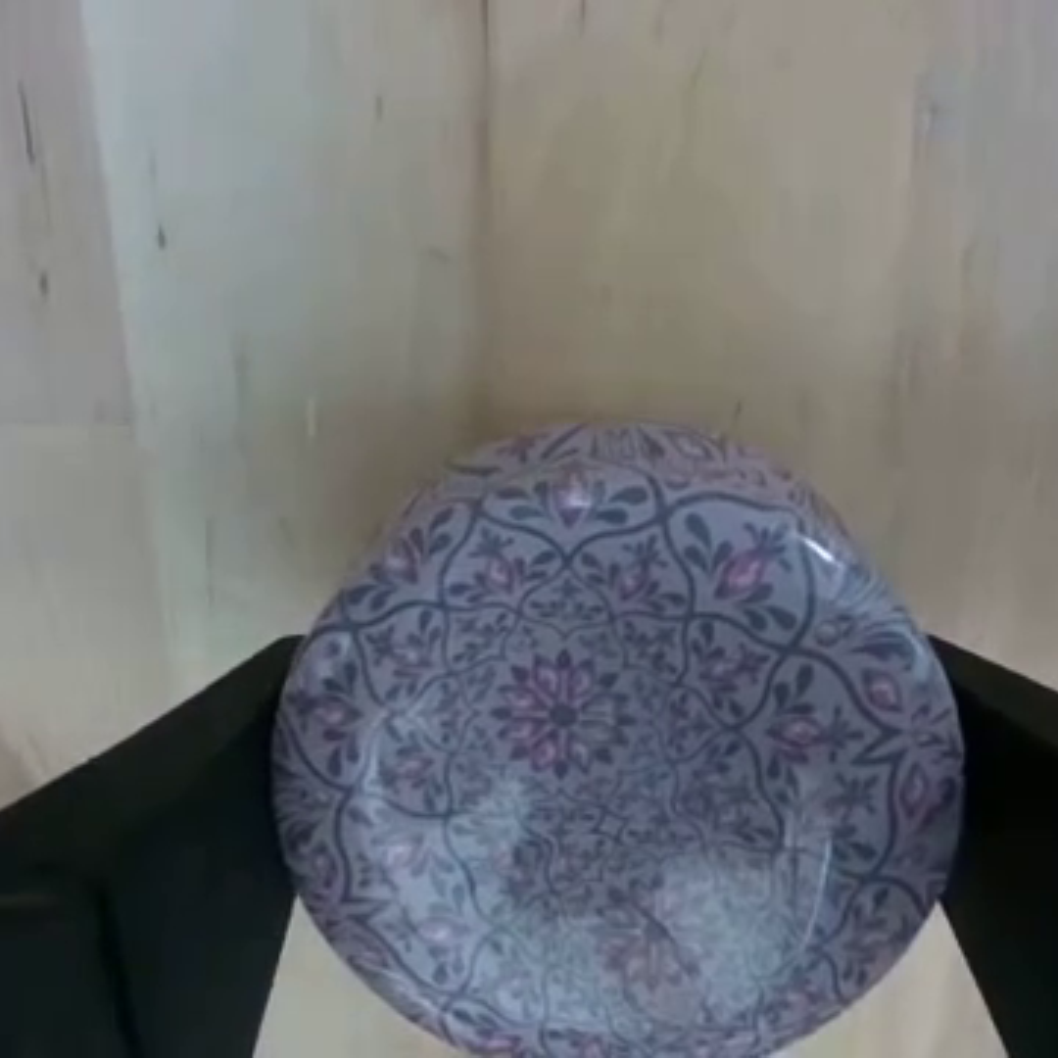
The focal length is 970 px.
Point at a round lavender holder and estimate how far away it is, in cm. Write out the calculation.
Position in the image: (615, 736)
Edge pixels: (277, 737), (959, 744)
Span in pixels = √((959 − 277)² + (744 − 737)²) = 682 px
True span ≈ 6.0 cm
Depth = focal length × true span / span in pixels = 970 × 6.0 / 682 = 8.5 cm
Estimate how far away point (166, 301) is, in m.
0.116
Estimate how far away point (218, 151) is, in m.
0.110
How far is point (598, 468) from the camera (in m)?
0.081
